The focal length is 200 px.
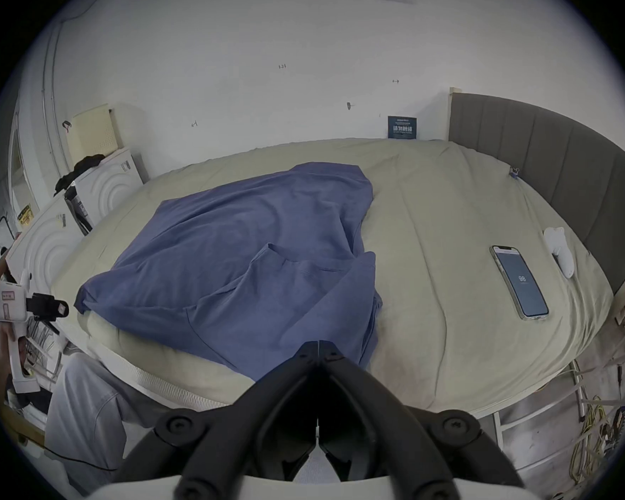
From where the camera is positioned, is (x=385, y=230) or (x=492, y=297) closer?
(x=492, y=297)

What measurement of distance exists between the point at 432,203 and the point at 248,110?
3.755ft

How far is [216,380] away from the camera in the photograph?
17.3 cm

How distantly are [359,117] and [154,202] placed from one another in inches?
43.65

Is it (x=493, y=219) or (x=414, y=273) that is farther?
(x=493, y=219)

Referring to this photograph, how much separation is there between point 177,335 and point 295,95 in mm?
1206

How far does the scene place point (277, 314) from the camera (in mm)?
217

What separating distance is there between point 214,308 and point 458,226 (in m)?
0.413

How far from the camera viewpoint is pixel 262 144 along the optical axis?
1.119 meters

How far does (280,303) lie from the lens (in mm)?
229

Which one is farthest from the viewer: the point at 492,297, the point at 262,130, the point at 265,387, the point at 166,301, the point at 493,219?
the point at 262,130

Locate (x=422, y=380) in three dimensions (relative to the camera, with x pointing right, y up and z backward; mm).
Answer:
(107, -126, -148)

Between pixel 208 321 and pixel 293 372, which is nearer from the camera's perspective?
pixel 293 372

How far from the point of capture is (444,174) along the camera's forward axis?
465 mm

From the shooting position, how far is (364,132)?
1.020 m

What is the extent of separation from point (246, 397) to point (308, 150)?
0.872 meters

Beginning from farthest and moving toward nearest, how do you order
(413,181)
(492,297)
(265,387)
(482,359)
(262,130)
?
(262,130), (413,181), (492,297), (482,359), (265,387)

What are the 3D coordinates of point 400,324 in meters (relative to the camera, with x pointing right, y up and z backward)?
(0.097, -0.081, -0.198)

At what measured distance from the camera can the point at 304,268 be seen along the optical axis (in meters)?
0.268

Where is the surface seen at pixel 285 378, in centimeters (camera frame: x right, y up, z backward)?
(-1.1, -5.2, -7.0)

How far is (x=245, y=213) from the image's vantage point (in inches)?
15.91

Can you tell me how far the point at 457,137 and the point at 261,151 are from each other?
39.96 inches

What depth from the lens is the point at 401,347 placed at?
178 mm
